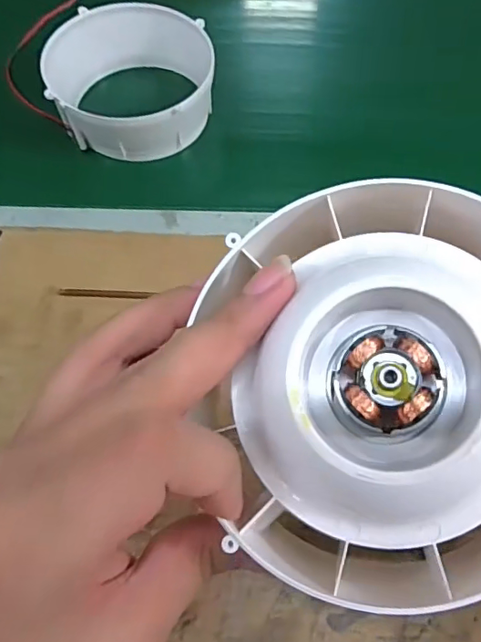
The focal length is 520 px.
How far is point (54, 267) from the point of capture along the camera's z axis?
1.243 feet

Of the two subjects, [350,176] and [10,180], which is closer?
[10,180]

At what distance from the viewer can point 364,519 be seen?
14.3cm

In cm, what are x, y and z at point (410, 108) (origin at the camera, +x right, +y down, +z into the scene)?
(30.1, -37.1, 91.0)

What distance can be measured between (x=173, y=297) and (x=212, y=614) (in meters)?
0.19

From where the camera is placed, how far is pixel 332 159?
97.3 cm

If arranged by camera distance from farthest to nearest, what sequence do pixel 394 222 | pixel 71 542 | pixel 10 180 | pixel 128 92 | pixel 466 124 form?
1. pixel 466 124
2. pixel 10 180
3. pixel 128 92
4. pixel 394 222
5. pixel 71 542

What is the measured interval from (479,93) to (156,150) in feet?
2.29

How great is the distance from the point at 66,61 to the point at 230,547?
41.1 centimetres

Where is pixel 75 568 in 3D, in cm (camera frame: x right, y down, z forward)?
(-4.0, 6.0, 12.6)

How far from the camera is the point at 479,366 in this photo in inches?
5.08

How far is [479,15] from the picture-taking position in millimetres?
808

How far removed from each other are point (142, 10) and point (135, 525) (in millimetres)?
430

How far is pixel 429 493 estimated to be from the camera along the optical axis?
0.14m

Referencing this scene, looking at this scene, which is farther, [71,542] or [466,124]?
[466,124]

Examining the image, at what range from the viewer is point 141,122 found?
0.40m

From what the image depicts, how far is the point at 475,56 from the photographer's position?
33.19 inches

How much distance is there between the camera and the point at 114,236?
15.36 inches

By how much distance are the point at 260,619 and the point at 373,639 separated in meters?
0.06

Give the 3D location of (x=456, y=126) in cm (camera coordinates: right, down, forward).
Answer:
(38.8, -34.6, 91.3)

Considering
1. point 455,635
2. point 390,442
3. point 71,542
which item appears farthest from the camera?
point 455,635

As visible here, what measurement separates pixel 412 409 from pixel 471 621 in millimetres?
210

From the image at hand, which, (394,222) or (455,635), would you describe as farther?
(455,635)
